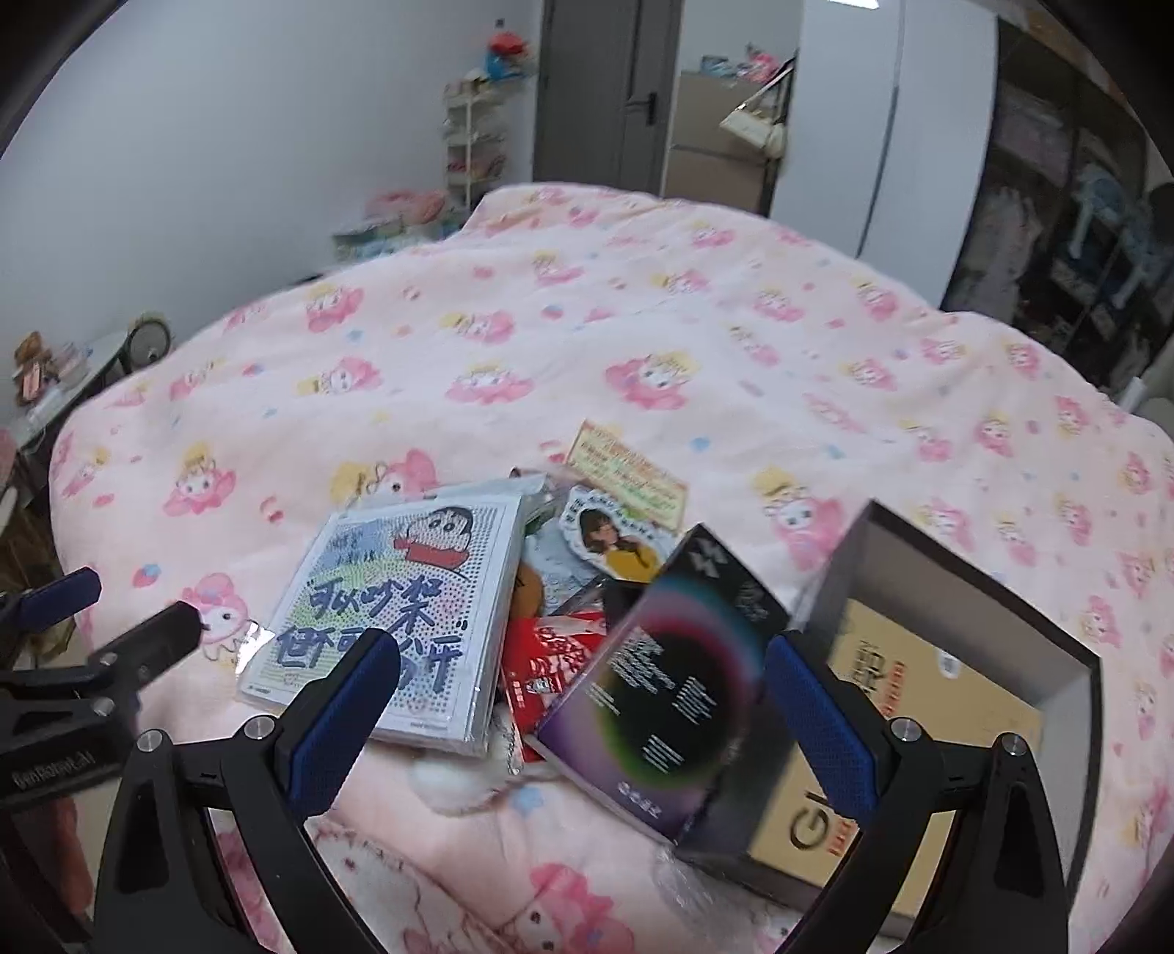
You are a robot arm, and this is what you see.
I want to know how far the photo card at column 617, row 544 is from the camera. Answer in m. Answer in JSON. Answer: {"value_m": 0.322}
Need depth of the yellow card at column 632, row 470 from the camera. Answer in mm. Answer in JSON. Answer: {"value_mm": 363}
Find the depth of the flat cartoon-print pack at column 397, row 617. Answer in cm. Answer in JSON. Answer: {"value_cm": 23.4}
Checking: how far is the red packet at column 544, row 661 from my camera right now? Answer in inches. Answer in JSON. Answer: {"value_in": 10.1}
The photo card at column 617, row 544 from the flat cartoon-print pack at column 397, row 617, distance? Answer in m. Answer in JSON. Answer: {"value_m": 0.160}
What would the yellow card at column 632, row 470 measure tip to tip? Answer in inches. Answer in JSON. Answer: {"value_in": 4.2}
